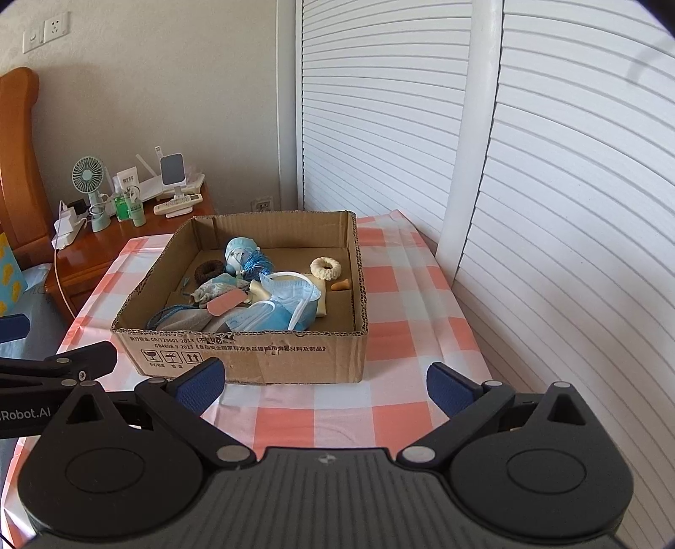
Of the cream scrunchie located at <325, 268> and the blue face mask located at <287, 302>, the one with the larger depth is the cream scrunchie.
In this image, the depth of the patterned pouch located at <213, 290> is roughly 360 mm.
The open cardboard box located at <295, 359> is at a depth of 276 mm.
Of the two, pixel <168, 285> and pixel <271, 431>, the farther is pixel <168, 285>.
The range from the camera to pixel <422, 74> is 417 mm.
